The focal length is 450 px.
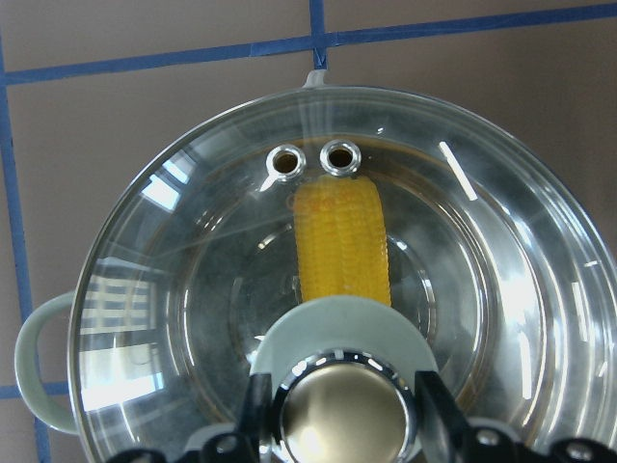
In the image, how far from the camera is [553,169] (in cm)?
32.0

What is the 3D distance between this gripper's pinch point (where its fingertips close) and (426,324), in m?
0.11

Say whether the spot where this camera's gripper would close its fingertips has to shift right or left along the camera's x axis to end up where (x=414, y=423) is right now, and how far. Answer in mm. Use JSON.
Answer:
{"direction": "right", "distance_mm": 21}

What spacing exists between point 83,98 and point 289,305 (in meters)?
0.22

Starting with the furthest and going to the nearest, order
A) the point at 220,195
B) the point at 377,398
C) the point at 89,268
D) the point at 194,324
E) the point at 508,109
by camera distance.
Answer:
the point at 508,109 → the point at 194,324 → the point at 220,195 → the point at 89,268 → the point at 377,398

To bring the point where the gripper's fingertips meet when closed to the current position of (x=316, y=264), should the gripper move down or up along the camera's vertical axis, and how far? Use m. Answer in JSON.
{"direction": "up", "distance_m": 0.042}

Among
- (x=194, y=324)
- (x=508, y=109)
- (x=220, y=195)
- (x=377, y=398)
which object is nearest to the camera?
(x=377, y=398)

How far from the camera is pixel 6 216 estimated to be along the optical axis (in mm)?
333

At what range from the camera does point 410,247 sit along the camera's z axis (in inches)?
9.56

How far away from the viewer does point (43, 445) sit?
1.114 ft

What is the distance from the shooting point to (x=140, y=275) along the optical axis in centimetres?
21.4

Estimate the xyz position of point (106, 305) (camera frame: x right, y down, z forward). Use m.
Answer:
(-0.095, 0.035, 0.204)

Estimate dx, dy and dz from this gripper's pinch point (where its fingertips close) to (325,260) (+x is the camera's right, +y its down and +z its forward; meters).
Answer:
(-0.005, -0.044, 0.066)

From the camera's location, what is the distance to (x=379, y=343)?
6.20 inches

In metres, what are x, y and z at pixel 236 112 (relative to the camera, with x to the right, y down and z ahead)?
(-0.034, -0.051, 0.195)

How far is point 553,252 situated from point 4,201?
36.7 cm

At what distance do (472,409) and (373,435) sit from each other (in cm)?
12.0

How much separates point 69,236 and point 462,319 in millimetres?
282

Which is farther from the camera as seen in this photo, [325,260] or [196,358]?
[196,358]

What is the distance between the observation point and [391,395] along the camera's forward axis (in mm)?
141

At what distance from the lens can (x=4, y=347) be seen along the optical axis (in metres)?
0.34

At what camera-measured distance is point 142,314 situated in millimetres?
220

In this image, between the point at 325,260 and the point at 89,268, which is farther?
the point at 325,260

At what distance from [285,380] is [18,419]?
30.8 centimetres

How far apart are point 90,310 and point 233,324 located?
84 mm

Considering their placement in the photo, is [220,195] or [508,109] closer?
[220,195]

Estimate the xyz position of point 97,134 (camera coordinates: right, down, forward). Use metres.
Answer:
(-0.160, -0.070, 0.329)
